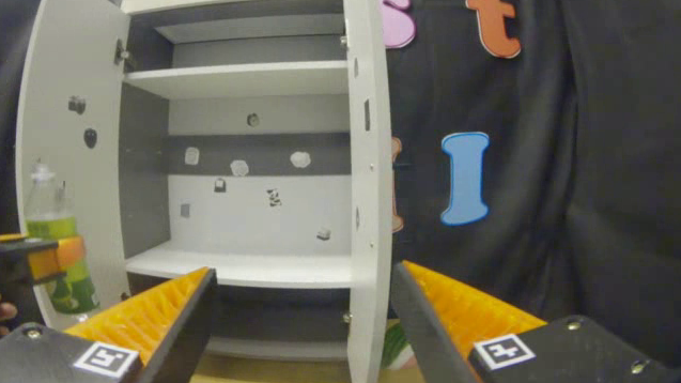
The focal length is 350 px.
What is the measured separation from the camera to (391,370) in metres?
0.748

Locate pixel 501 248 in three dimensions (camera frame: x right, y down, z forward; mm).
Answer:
(544, 239, 1060)

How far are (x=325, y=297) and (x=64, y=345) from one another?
0.980m

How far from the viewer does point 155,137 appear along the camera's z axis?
76.2cm

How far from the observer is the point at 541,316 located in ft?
3.658

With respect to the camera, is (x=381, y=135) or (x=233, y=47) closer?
(x=381, y=135)

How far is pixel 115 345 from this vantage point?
8.1 centimetres

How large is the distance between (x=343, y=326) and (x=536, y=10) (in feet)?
4.367

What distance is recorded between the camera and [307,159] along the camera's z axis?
35.27 inches

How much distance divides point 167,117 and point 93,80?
373 millimetres

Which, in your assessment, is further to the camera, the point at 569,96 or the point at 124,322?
the point at 569,96

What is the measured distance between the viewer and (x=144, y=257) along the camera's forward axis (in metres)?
0.687

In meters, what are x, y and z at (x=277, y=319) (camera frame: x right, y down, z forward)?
(-0.159, 0.407, 0.879)

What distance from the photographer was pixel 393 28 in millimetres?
912

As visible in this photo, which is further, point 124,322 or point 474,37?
point 474,37

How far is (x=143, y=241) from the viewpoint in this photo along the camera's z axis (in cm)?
71.2

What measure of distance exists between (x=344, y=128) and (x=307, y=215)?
0.280 metres
